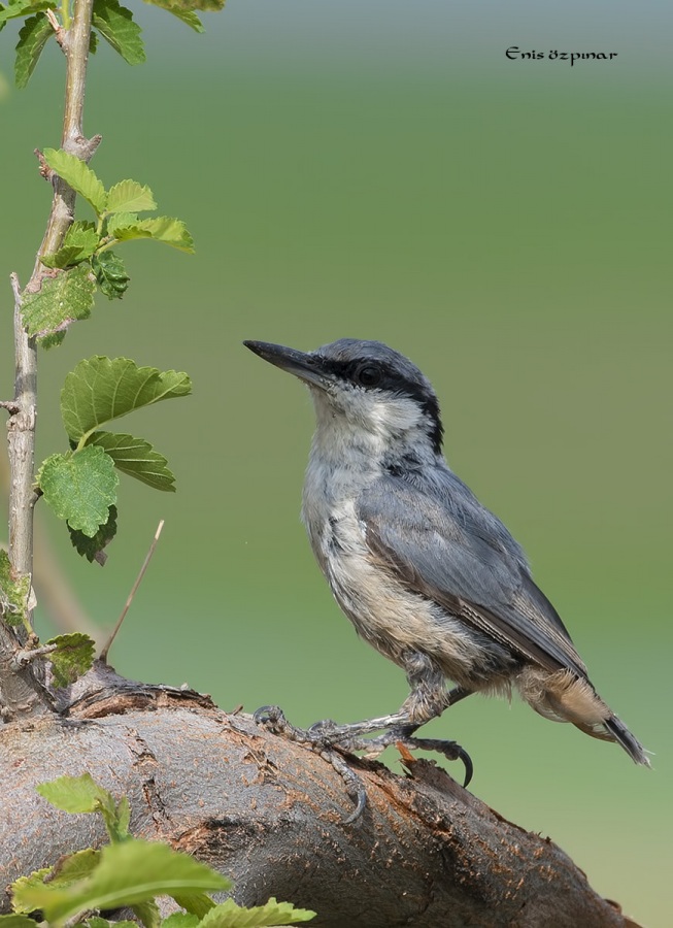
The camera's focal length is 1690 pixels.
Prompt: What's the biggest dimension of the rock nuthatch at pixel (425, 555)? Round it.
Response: 13 centimetres

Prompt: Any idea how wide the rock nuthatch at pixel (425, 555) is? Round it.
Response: 4 centimetres

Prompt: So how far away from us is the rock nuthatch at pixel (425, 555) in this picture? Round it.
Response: 39 centimetres

